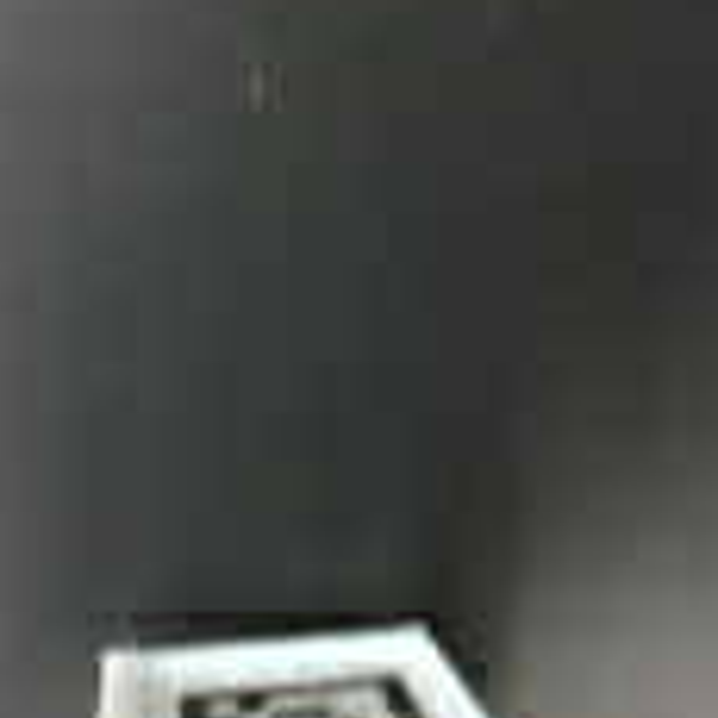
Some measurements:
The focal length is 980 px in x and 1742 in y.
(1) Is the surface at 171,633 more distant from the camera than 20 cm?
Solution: Nope.
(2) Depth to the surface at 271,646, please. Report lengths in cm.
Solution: 9.4
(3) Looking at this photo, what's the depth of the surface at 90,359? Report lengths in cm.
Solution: 8.8
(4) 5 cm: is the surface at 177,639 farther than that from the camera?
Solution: Yep.
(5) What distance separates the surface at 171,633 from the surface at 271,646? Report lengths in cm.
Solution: 1.0
